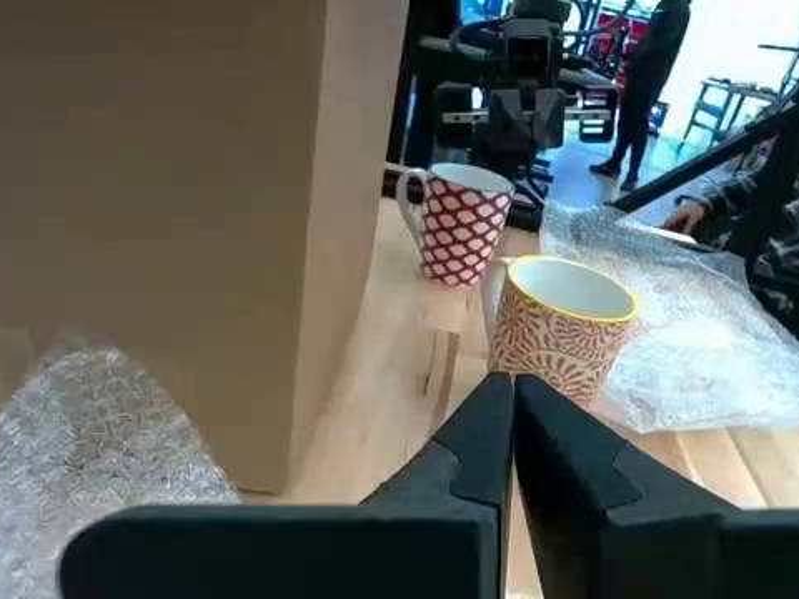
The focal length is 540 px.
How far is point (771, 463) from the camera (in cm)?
38.1
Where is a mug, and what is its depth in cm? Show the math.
Location: (458, 227)
Endpoints: (431, 278), (462, 164)
Size in the image = √((462 - 431)² + (278 - 164)²) = 118 px
Physical size ≈ 11.3 cm
Distance = focal length × physical size / size in the image = 540 × 11.3 / 118 = 51.7 cm
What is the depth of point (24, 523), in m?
0.18
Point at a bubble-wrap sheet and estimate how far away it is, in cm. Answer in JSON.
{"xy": [92, 450], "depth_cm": 20.6}
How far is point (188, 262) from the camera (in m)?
0.21
